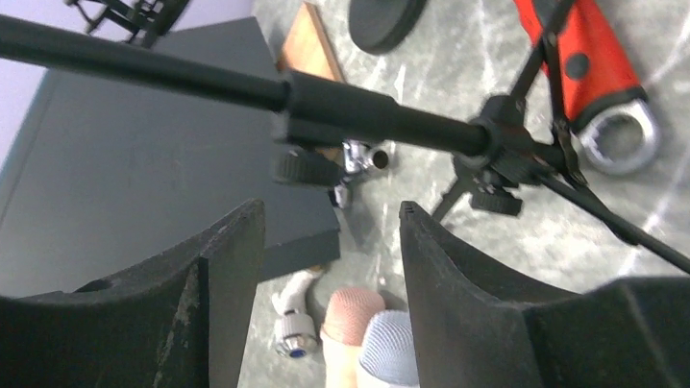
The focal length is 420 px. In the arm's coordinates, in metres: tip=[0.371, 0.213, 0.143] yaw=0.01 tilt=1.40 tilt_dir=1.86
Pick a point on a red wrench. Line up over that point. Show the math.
Red wrench: pixel (603, 92)
Going straight down, the gripper lands at: (556, 240)
Error right in the image ≈ 0.047 m
Error up in the image ≈ 0.059 m
Image right, in the arm's axes = (cos(yaw), sin(yaw)) = (cos(0.01), sin(0.01)) = (1.000, 0.010)
Image up, in the arm's axes = (-sin(yaw), cos(yaw)) = (-0.010, 1.000)
Move = error right × image right + error up × image up = 0.047 × (1.000, 0.010) + 0.059 × (-0.010, 1.000) = (0.046, 0.059) m
Goal = tip + move = (0.371, 0.213) + (0.046, 0.059) = (0.417, 0.272) m
Length of the move = √(0.046² + 0.059²) = 0.075 m
Lined up already (within 0.02 m)? 0.075 ≥ 0.02, so no
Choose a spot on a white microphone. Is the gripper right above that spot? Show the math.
White microphone: pixel (388, 369)
Going straight down, the gripper lands at: (556, 240)
Error right in the image ≈ -0.093 m
Error up in the image ≈ -0.065 m
Image right, in the arm's axes = (cos(yaw), sin(yaw)) = (cos(0.01), sin(0.01)) = (1.000, 0.010)
Image up, in the arm's axes = (-sin(yaw), cos(yaw)) = (-0.010, 1.000)
Move = error right × image right + error up × image up = -0.093 × (1.000, 0.010) + (-0.065) × (-0.010, 1.000) = (-0.092, -0.066) m
Goal = tip + move = (0.371, 0.213) + (-0.092, -0.066) = (0.279, 0.147) m
Length of the move = √((-0.092)² + (-0.066)²) = 0.113 m
Lined up (within 0.02 m)? 0.113 ≥ 0.02, so no
